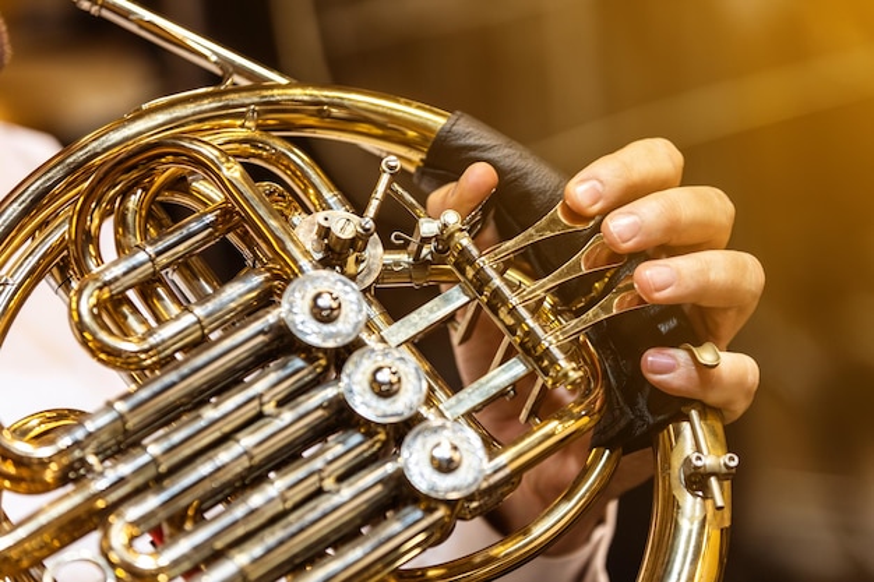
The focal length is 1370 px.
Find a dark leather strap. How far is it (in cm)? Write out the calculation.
Location: (521, 214)
Endpoints: (454, 113), (669, 420)
Size in pixels = √((669 - 454)² + (420 - 113)²) = 375 px
Real size ≈ 11.5 cm
Distance = focal length × real size / size in pixels = 1370 × 11.5 / 375 = 42.0 cm
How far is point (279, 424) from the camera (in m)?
0.354
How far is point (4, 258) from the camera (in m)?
0.407
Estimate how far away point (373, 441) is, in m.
0.357
